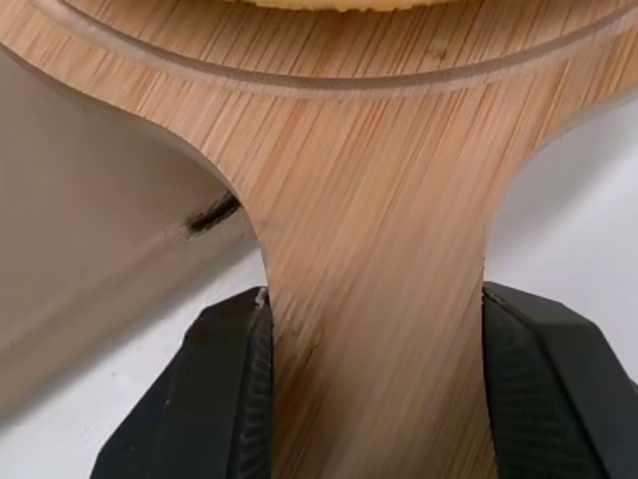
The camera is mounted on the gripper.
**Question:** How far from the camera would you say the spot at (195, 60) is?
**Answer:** ~4.1 inches

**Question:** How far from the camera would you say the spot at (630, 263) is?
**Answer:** ~7.9 inches

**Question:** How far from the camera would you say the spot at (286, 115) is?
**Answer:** ~4.0 inches

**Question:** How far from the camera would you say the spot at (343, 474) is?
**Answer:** ~3.5 inches

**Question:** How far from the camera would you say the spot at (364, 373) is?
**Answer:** ~3.6 inches

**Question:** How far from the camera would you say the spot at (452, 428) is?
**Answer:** ~3.5 inches

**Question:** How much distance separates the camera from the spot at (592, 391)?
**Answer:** ~2.6 inches

